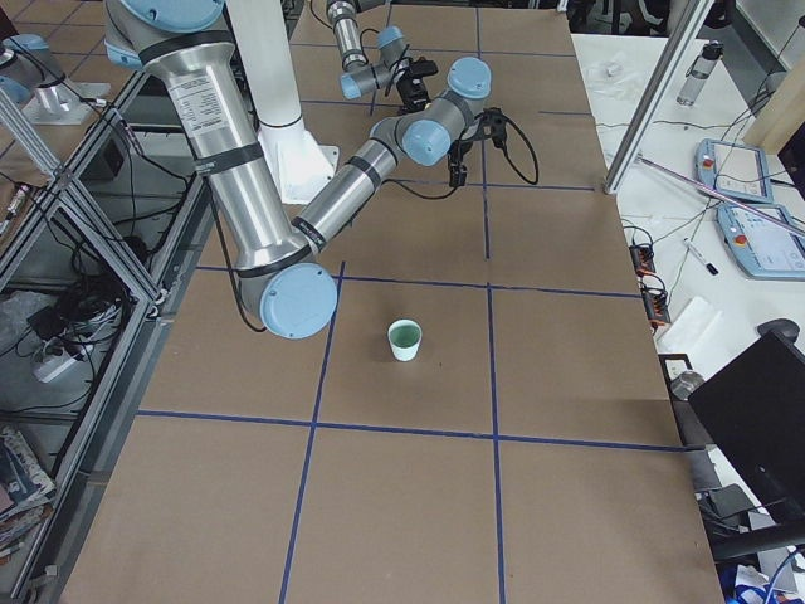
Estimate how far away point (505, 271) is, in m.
1.268
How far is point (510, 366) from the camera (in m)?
1.103
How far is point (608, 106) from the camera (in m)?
1.888
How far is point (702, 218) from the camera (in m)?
1.523
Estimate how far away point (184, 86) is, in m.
0.575
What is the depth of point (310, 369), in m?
1.100
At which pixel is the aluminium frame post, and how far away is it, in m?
(691, 22), 1.016 m
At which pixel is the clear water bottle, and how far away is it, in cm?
(702, 67), 181.4 cm
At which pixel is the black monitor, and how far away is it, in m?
(750, 413), 0.839 m
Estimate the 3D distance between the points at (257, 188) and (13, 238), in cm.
121.4
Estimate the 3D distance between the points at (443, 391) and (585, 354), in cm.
36.3
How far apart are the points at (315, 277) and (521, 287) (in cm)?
71.5
